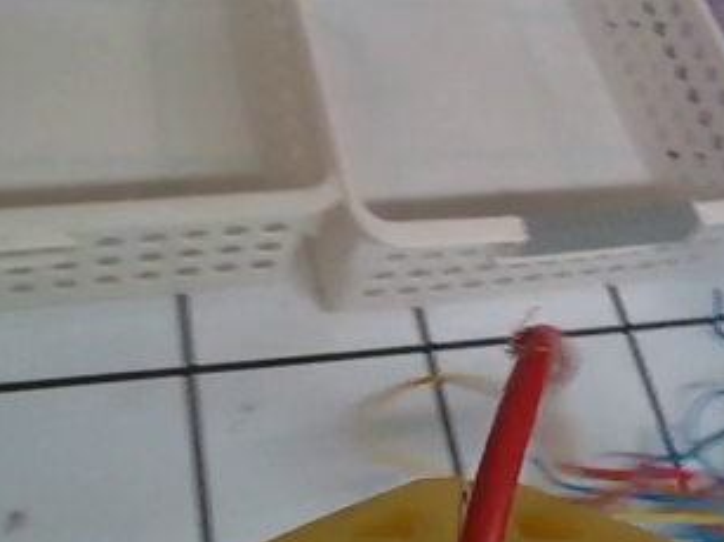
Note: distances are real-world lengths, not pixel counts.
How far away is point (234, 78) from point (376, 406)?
173mm

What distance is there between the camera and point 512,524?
8.6cm

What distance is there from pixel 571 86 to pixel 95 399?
0.971 ft

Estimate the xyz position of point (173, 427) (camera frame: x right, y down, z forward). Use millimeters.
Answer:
(-70, 58, 361)

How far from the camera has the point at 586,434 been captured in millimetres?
399

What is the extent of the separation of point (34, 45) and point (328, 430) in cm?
22.2

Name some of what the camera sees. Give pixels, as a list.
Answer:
- red cable (503,446)

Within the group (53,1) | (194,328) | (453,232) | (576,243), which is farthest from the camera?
(53,1)

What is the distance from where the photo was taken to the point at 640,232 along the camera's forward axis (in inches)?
14.13

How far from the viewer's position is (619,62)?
19.68 inches

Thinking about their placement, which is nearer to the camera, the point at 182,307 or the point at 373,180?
the point at 182,307

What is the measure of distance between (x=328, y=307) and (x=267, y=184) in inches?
2.54

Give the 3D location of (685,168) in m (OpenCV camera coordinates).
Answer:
(0.163, -0.051, 0.456)

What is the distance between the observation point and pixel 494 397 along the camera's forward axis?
1.304 feet

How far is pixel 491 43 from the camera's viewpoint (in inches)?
19.83

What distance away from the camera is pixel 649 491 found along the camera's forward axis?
0.392 meters

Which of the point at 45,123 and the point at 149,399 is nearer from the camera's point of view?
the point at 149,399

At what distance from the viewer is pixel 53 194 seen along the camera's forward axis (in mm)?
396
